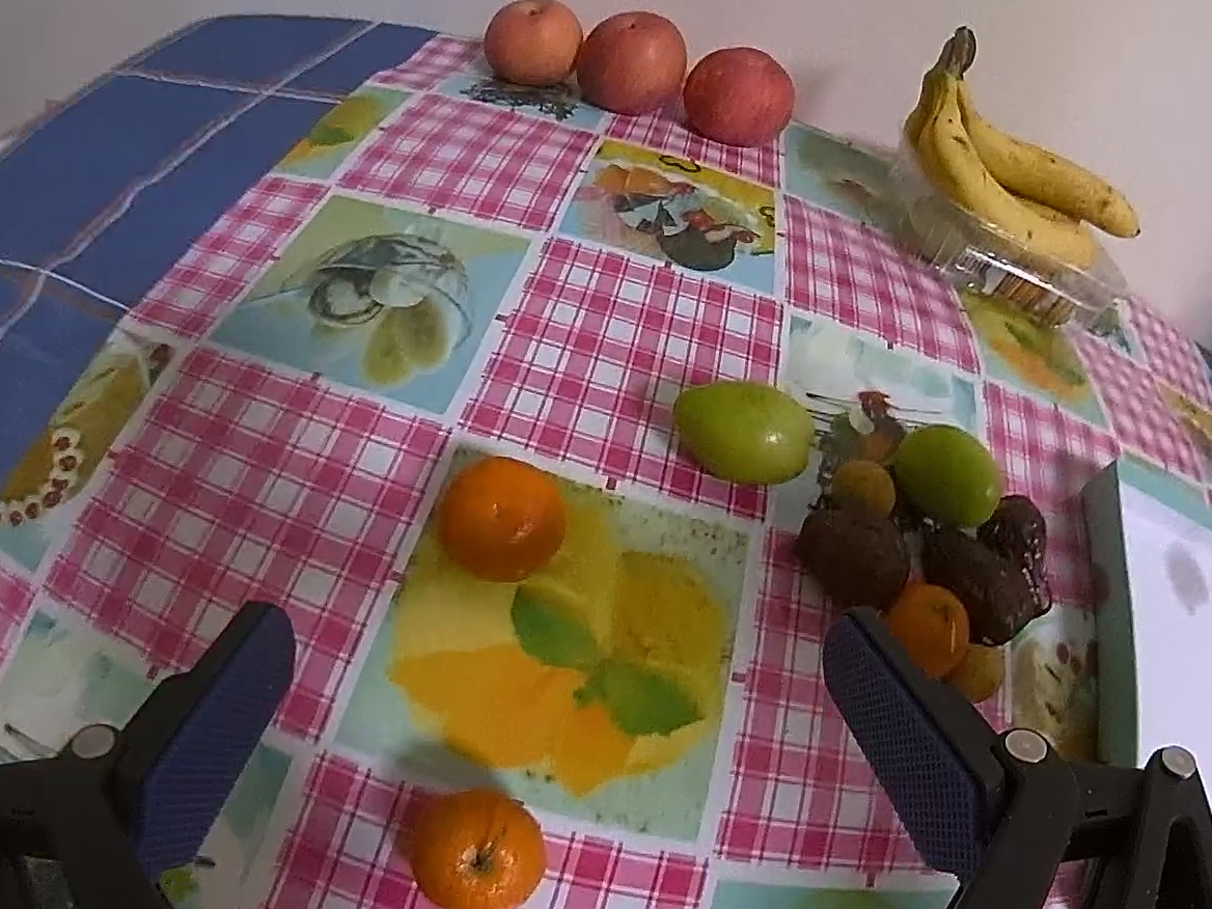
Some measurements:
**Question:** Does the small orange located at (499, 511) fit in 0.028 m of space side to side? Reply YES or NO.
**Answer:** NO

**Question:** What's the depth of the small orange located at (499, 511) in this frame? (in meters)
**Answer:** 0.187 m

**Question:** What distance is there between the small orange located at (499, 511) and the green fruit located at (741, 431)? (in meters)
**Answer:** 0.091 m

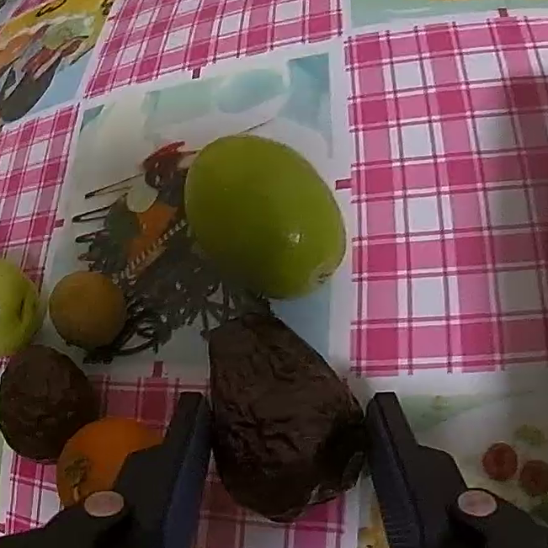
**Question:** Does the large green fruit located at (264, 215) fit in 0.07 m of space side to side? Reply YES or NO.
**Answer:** YES

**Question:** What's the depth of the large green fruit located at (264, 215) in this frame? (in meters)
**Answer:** 0.128 m

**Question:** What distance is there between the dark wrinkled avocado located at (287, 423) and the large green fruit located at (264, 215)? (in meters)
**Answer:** 0.052 m

